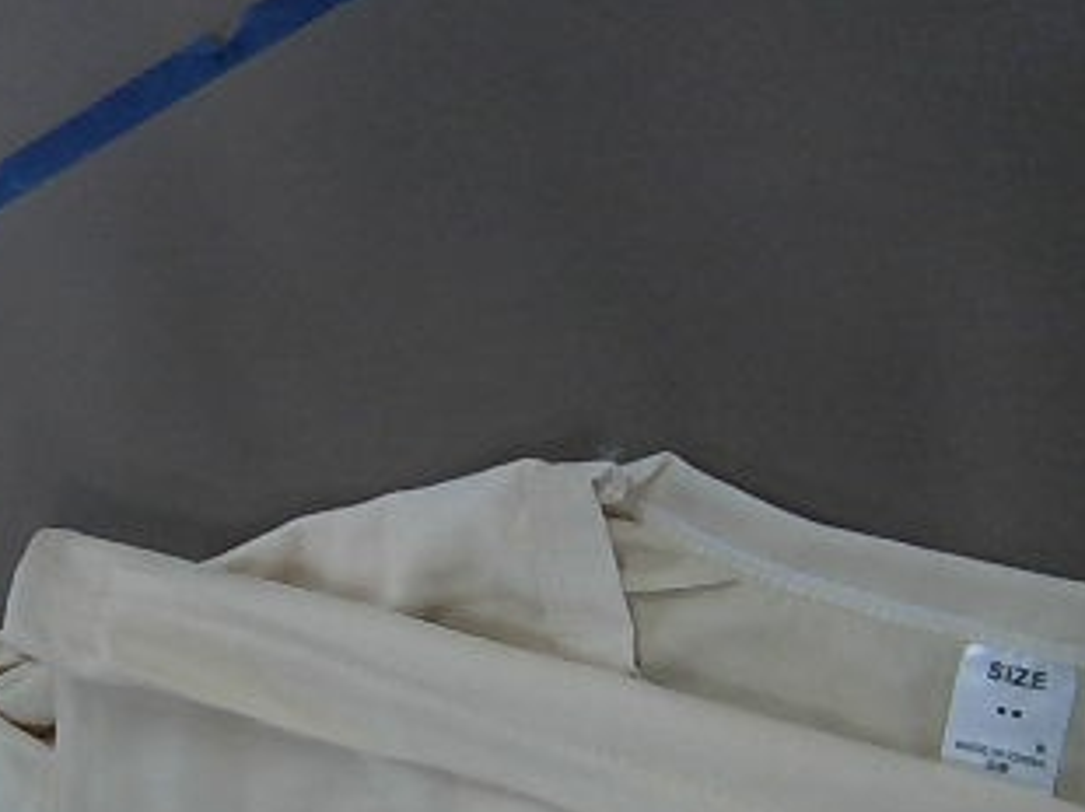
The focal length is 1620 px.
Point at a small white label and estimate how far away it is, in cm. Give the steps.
Position in the image: (1006, 722)
Opposite edges: (994, 776), (1025, 657)
Size in the image = sqrt((1025 - 994)^2 + (776 - 657)^2) = 123 px
Actual size: about 2.3 cm
Distance = focal length * actual size / size in the image = 1620 * 2.3 / 123 = 30.3 cm
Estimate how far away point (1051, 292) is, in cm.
29.2
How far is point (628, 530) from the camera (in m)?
0.33
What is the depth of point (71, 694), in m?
0.40
